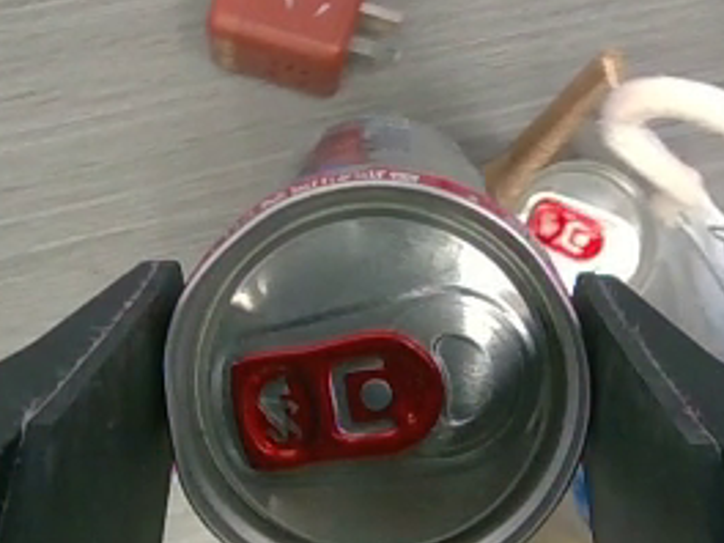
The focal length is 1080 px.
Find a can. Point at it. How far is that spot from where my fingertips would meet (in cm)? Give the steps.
Where the fingertips would meet: pixel (381, 293), depth: about 14.9 cm
Can: pixel (377, 357), depth: about 12.5 cm
Forward = object depth - fingertip depth = 12.5 - 14.9 = -2.4 cm
Right of the fingertips: about 0.0 cm
Down from the fingertips: about 0.5 cm
Straight-line distance = sqrt(forward^2 + right^2 + down^2) = sqrt((-2.4)^2 + 0.0^2 + 0.5^2) = 2.5 cm
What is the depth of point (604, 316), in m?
0.126
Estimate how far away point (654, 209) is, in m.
0.345
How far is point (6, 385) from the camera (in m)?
0.097
